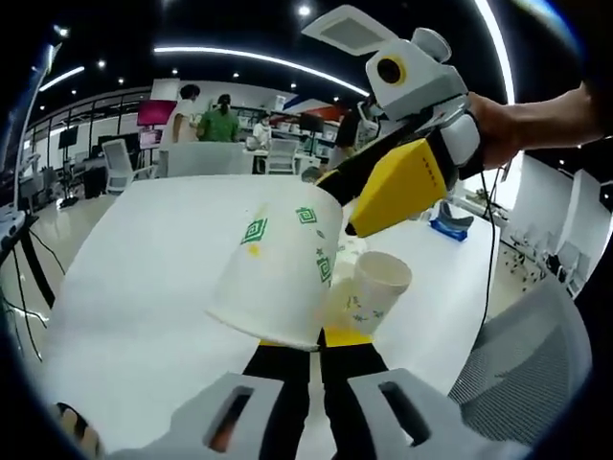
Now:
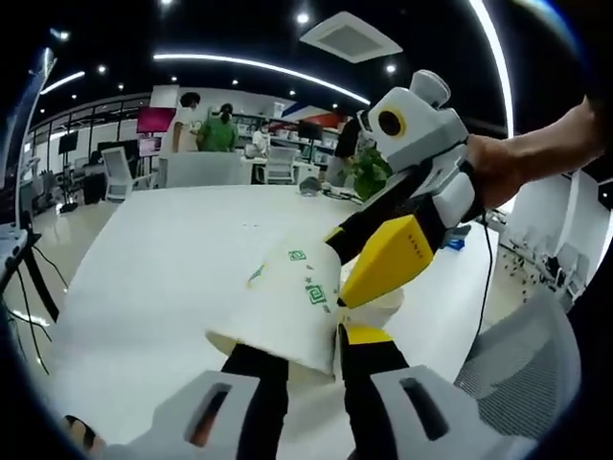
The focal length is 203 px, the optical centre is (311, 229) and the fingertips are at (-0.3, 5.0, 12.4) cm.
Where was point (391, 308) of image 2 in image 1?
[399, 286]
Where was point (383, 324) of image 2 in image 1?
[390, 306]
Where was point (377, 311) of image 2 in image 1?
[385, 289]
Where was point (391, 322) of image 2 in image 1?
[398, 304]
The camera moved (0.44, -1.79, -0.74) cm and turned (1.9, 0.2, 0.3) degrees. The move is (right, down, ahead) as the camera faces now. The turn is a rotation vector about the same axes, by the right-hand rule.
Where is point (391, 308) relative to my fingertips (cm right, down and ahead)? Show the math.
In image 1: (399, 286)
Lens distortion: too large to triangulate
Estimated depth: about 20.4 cm
Right of the camera: about 9.0 cm
Down from the camera: about 8.8 cm
From the fingertips = (right, down, depth) - fingertips = (9.0, 8.8, 20.4) - (-0.3, 5.0, 12.4) = (9.3, 3.8, 8.0) cm
Between the fingers? no
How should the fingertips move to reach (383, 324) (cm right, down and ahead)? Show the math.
In image 1: (390, 306)
Lens distortion: too large to triangulate
Estimated depth: about 22.1 cm
Right of the camera: about 9.0 cm
Down from the camera: about 11.8 cm
From the fingertips = (right, down, depth) - fingertips = (9.0, 11.8, 22.1) - (-0.3, 5.0, 12.4) = (9.3, 6.8, 9.7) cm
Between the fingers? no
